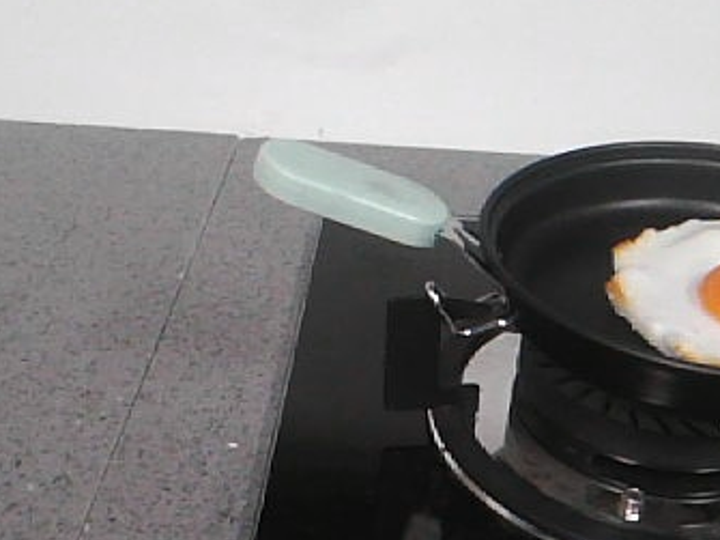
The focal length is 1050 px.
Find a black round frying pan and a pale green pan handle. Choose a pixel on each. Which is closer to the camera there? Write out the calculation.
Black round frying pan: pixel (568, 257), depth ≈ 40.9 cm
Pale green pan handle: pixel (351, 190), depth ≈ 34.4 cm
Compare the depths: 34.4 < 40.9
Answer: pale green pan handle
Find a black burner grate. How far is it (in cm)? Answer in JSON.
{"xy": [658, 457], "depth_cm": 36.4}
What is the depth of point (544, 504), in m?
0.364
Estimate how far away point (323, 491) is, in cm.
38.2
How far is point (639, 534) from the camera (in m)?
0.355
